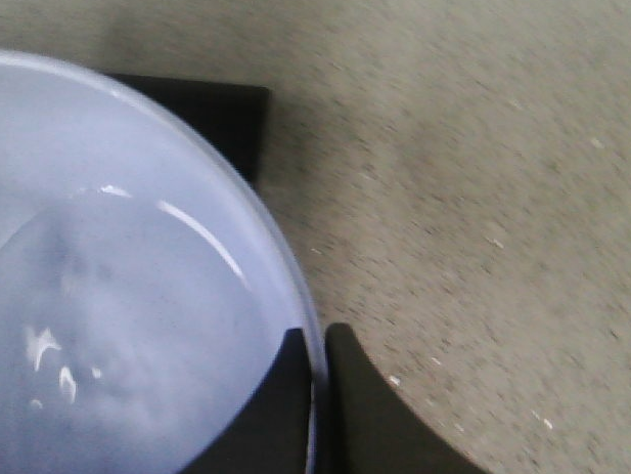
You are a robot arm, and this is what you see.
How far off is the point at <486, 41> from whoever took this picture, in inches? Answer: 12.9 in
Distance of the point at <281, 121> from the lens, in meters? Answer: 0.342 m
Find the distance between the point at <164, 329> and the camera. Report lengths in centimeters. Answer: 14.8 cm
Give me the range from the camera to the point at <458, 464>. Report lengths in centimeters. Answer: 6.4 cm
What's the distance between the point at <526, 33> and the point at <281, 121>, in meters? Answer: 0.170 m
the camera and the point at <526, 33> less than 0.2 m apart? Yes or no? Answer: No
